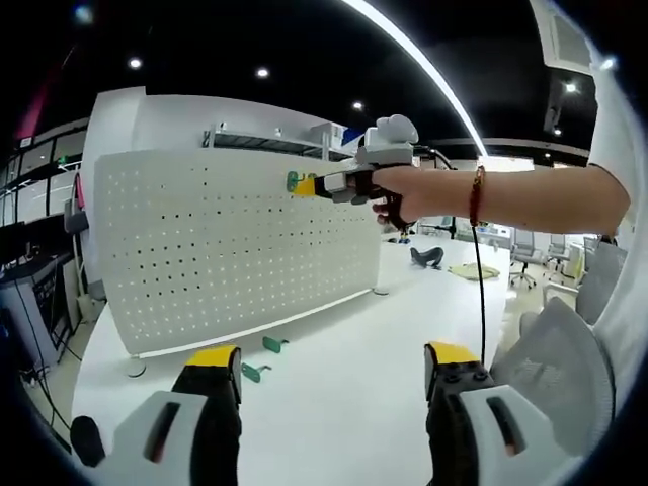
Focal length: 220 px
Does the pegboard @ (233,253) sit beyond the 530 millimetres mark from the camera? Nope.
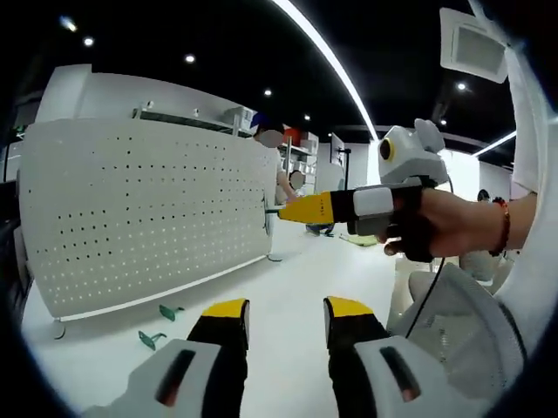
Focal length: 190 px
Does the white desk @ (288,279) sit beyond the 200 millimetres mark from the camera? Yep.
